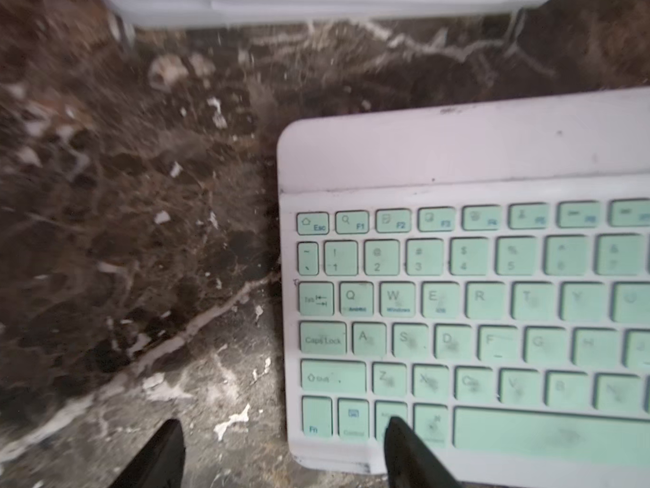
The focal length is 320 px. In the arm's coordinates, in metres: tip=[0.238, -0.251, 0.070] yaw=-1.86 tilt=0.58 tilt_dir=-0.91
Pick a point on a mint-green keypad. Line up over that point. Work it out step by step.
Mint-green keypad: at (517, 252)
Spot straight below the gripper: (235, 365)
Gap right in the picture ≈ 0.096 m
Gap up in the picture ≈ 0.052 m
Picture right, in the arm's axes = (cos(yaw), sin(yaw)) = (cos(-1.86), sin(-1.86)) = (-0.285, -0.958)
Picture up, in the arm's axes = (-sin(yaw), cos(yaw)) = (0.958, -0.285)
Move = gap right · picture right + gap up · picture up = 0.096 · (-0.285, -0.958) + 0.052 · (0.958, -0.285) = (0.022, -0.107) m
Target = tip + move = (0.238, -0.251) + (0.022, -0.107) = (0.260, -0.358) m
Length of the move = √(0.022² + (-0.107)²) = 0.109 m
Already lined up (within 0.02 m)? 0.109 ≥ 0.02, so no
